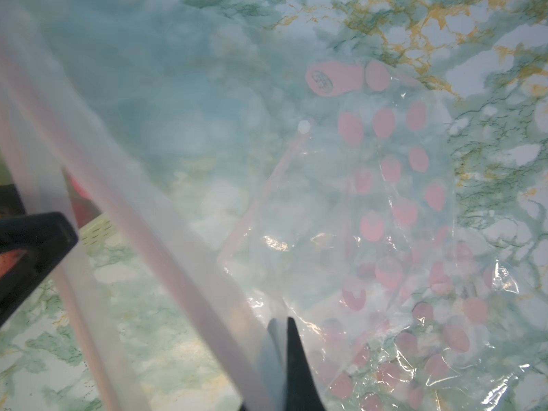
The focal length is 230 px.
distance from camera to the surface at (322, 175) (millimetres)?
288 mm
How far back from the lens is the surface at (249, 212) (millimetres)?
284 mm
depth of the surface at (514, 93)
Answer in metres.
0.303 m
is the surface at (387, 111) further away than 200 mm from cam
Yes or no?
yes
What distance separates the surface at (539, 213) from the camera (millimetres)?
296 mm
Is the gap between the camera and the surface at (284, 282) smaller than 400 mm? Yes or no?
yes
